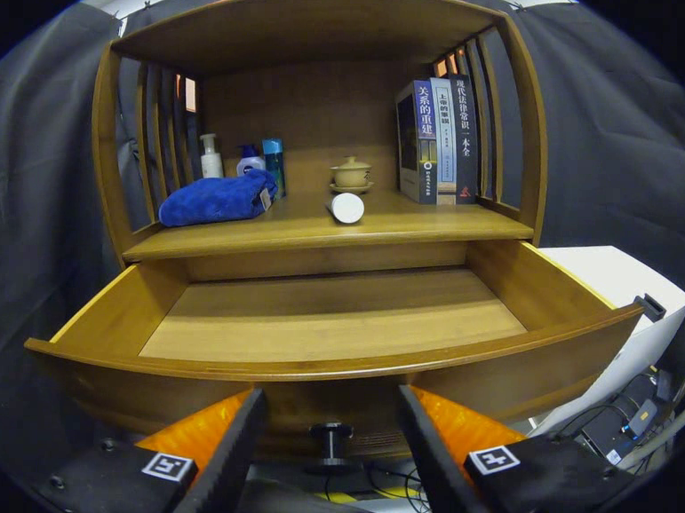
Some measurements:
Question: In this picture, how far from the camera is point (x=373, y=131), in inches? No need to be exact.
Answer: The depth is 24 inches.

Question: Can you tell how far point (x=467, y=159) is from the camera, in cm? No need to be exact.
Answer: 43 centimetres.

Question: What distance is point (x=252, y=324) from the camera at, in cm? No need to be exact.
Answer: It's 35 centimetres away.

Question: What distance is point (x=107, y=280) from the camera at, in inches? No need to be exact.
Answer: The depth is 29 inches.

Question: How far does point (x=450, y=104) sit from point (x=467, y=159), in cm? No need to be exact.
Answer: Around 11 centimetres.

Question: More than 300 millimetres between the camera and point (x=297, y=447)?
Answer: Nope.

